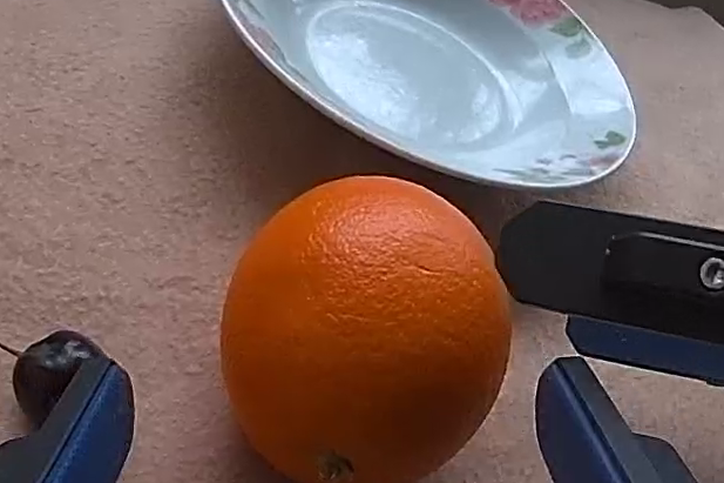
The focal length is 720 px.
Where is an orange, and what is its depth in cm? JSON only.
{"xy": [365, 324], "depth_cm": 13.2}
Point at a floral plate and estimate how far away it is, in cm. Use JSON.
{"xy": [405, 27], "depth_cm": 31.1}
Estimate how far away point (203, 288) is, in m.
0.191
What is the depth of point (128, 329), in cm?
17.4
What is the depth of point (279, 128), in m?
0.245
